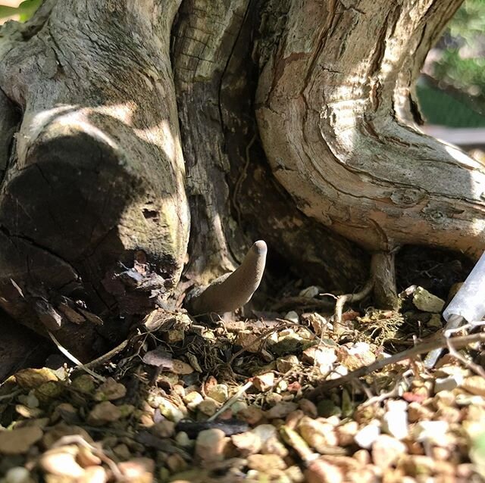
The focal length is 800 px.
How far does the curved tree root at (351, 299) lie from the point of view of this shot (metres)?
approx. 0.334 metres
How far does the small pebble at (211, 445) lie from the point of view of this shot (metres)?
approx. 0.247 metres
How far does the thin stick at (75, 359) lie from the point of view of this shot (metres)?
approx. 0.282 metres
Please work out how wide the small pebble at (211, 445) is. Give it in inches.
approx. 0.4 inches
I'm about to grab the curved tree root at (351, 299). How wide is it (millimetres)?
approx. 4 millimetres
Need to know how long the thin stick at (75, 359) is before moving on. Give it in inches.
approx. 1.0 inches
